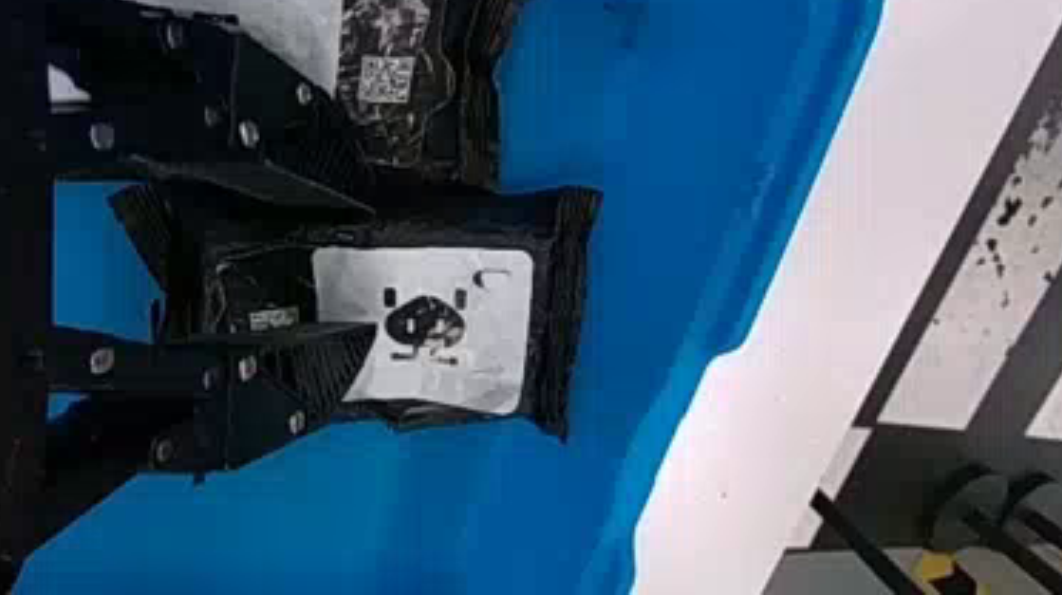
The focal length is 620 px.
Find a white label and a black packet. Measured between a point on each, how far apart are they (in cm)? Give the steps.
White label: at (442, 297), depth ≈ 19.1 cm
Black packet: at (462, 260), depth ≈ 19.0 cm
Offset in the image plane ≈ 1.3 cm
Depth offset = 19.1 - 19.0 = 0.1 cm
Distance = √(offset in the image plane² + depth offset²) = √(1.3² + 0.1²) = 1.3 cm
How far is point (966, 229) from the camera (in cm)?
149.2
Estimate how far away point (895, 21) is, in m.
0.253
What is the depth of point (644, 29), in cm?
20.5
